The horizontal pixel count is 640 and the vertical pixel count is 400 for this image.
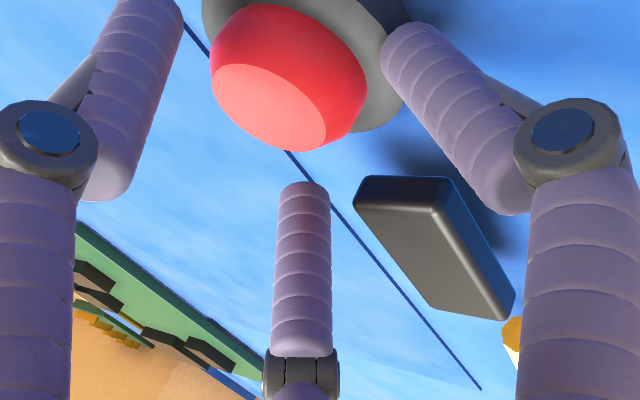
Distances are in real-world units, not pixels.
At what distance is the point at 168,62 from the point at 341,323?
0.780 ft

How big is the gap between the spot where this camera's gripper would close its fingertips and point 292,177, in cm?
7.9

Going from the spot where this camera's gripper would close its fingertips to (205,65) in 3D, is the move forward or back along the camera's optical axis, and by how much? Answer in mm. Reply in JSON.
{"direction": "forward", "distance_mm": 43}

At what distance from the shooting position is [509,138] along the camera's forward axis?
85mm

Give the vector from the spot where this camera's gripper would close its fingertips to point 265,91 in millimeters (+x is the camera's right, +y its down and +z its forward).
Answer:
(-8, -5, -3)

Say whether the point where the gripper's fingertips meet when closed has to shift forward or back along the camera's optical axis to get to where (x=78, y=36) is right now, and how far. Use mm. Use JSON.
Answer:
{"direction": "forward", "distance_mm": 61}

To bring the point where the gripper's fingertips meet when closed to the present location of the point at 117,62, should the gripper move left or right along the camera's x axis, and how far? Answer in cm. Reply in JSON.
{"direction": "left", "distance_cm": 3.0}

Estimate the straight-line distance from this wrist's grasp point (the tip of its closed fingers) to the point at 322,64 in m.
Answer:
0.01

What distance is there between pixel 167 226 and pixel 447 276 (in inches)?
7.35

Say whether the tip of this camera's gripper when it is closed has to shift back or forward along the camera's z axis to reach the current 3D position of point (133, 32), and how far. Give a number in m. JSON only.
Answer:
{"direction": "back", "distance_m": 0.023}

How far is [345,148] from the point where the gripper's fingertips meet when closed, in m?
0.05

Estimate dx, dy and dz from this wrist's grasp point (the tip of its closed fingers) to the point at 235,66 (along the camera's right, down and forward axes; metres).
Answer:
(-0.014, -0.010, -0.006)

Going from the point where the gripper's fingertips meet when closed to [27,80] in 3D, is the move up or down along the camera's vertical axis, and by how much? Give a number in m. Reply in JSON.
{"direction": "up", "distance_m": 0.029}

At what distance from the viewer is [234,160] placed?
215mm

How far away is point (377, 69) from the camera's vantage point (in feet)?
0.41

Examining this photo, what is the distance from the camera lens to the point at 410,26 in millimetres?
117

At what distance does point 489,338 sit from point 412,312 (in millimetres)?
34

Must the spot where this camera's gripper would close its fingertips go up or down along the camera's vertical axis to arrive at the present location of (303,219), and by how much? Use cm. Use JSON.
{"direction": "down", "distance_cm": 2.3}

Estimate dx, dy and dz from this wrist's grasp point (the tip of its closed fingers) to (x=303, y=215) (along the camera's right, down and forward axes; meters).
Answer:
(0.000, 0.022, 0.020)

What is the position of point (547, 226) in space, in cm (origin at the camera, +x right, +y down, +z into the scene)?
(2.8, 0.3, 7.4)
